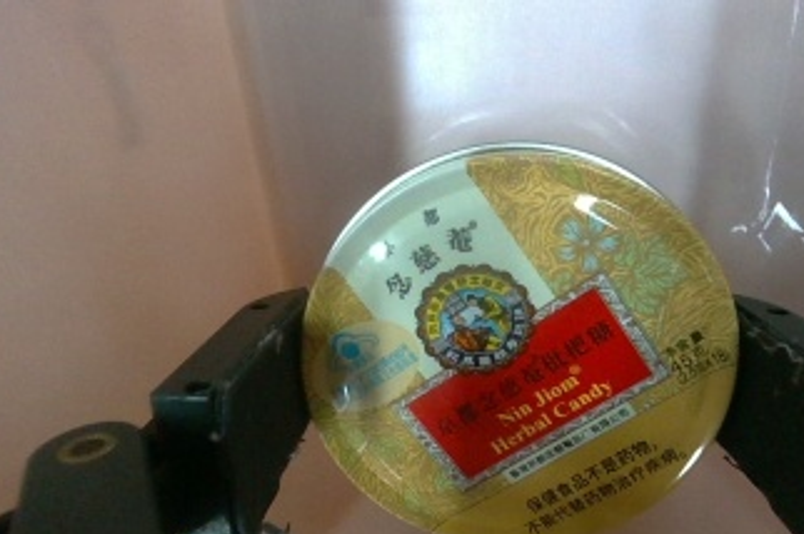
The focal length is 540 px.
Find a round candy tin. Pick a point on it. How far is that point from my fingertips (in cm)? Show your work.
Where the fingertips would meet: at (496, 330), depth ≈ 11.2 cm
Round candy tin: at (523, 320), depth ≈ 8.1 cm
Ahead = object depth − fingertip depth = 8.1 − 11.2 = -3.1 cm
Right of the fingertips ≈ 0.1 cm
Down from the fingertips ≈ -0.3 cm
Distance = √(ahead² + right² + down²) = √((-3.1)² + 0.1² + (-0.3)²) = 3.1 cm
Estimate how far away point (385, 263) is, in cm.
8.0
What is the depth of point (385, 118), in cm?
11.3
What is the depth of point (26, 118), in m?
0.12
